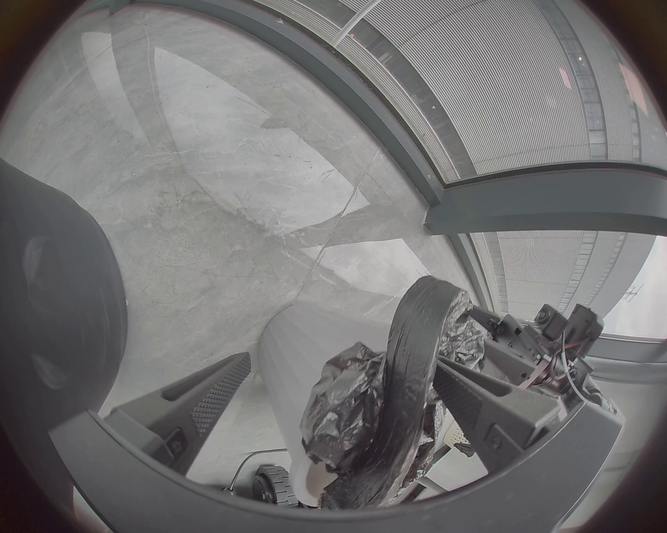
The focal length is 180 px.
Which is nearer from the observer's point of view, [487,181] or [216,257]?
[216,257]

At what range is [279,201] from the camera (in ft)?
0.979

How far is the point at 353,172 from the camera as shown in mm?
382

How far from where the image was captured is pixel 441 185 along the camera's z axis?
0.524m

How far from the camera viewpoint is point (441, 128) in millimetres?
367

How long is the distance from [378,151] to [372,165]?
0.187 feet

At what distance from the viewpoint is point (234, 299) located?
268 millimetres

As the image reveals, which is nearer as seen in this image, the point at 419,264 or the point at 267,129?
the point at 267,129

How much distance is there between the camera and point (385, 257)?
448 millimetres

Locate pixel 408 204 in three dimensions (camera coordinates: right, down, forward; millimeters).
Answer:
(222, -188, 493)

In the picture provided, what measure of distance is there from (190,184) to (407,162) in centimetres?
52.0

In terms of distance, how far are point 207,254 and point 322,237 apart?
0.676 feet

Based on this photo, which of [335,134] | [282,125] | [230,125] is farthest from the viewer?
[335,134]

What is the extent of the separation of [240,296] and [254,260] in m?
0.064

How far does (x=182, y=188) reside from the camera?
21.1cm

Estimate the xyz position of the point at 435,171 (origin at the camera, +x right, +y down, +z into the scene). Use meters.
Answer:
(0.337, -0.316, 0.498)

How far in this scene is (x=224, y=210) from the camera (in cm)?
25.1

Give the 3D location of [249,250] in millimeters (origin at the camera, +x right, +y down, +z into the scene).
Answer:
(-136, -28, 277)

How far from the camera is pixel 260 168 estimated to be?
27.4 centimetres

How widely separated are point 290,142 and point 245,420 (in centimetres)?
56.0

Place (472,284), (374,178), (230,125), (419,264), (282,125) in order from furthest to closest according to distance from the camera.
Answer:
(472,284) → (419,264) → (374,178) → (282,125) → (230,125)

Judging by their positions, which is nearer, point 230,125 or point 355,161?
point 230,125

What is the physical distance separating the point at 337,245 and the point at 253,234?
0.540 feet
